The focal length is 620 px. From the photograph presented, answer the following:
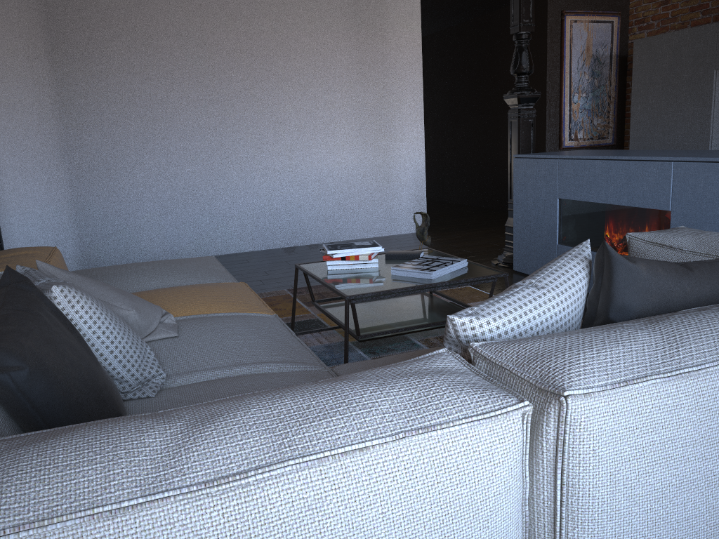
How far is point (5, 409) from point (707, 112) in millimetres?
5927

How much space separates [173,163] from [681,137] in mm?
4656

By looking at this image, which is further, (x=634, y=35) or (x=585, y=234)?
(x=634, y=35)

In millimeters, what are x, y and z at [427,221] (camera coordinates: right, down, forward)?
(350, -269, 3218)

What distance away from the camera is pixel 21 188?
17.0 feet

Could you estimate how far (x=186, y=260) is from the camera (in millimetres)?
3555

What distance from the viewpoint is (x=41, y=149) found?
5176 millimetres

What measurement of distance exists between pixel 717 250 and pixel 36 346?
1.83 meters

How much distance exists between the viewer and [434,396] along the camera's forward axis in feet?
2.94

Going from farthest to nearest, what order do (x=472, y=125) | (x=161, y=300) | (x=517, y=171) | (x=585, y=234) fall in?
(x=472, y=125) → (x=517, y=171) → (x=585, y=234) → (x=161, y=300)

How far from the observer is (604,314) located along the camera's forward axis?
133 centimetres

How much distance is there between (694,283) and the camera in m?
1.37

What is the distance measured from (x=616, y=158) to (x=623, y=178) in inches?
4.9

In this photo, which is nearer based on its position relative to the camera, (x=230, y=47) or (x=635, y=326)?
(x=635, y=326)

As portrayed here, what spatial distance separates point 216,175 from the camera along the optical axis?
18.8ft

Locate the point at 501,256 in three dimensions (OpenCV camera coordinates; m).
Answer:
(1.11, -0.13, 4.84)

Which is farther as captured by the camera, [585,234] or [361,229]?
[361,229]

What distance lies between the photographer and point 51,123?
5168 millimetres

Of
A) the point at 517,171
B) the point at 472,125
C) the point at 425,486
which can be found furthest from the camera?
the point at 472,125

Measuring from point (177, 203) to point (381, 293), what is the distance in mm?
3656

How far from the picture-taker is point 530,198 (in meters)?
4.23

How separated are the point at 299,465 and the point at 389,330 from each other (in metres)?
1.84

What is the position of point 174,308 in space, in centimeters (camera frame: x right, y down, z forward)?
(-72, 14, 241)
